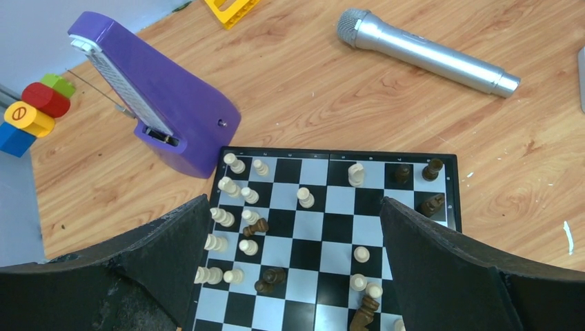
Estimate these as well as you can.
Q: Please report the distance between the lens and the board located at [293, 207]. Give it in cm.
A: About 34.2 cm
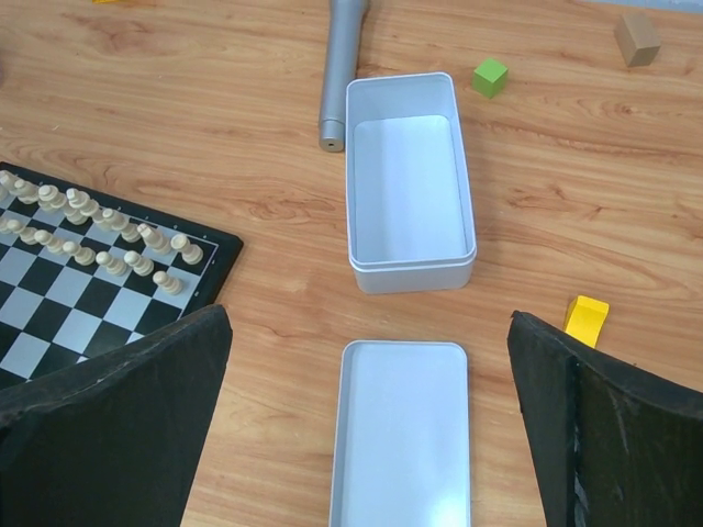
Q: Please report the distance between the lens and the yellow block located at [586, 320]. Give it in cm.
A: About 35.9 cm
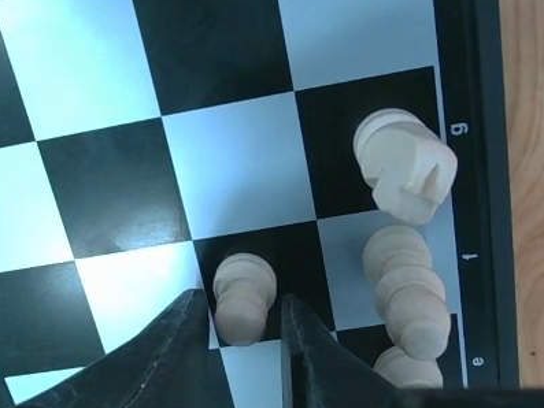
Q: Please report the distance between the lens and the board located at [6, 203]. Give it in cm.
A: About 14.7 cm
